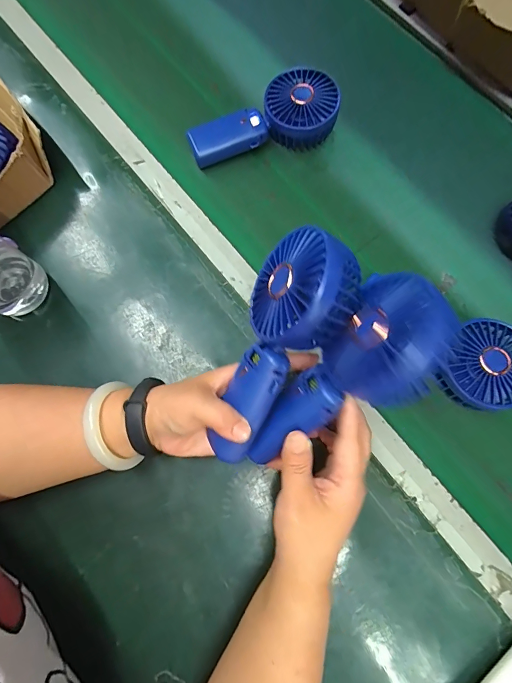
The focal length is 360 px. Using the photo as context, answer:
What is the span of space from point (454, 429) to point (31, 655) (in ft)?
1.353

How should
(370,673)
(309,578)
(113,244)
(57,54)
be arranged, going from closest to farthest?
(309,578) → (370,673) → (113,244) → (57,54)

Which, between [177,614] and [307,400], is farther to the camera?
[177,614]

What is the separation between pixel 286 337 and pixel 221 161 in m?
0.297

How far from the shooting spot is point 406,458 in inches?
13.91

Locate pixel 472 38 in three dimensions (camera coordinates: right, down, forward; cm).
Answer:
(27.4, -38.4, 45.7)

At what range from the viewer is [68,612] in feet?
1.044

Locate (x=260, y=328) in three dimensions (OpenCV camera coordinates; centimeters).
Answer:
(0.3, -1.0, 27.2)

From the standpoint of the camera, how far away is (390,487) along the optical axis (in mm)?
341

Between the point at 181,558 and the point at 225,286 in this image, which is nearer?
the point at 181,558

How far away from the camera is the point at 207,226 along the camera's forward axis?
0.414 meters

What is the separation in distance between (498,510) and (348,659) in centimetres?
20.2

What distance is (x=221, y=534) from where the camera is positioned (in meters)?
0.336

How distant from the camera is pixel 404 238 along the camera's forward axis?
0.431 metres

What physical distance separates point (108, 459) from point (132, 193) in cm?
29.2

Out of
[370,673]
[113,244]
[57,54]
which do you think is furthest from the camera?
[57,54]

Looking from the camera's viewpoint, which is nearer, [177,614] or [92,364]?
[177,614]

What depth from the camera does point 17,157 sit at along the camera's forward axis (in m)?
0.361

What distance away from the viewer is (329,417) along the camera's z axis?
0.868 feet

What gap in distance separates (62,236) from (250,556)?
0.387 meters

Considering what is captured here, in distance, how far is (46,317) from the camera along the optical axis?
380mm

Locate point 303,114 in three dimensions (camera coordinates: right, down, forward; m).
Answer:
(0.056, -0.265, 0.421)

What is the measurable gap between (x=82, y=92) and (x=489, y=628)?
71.3cm
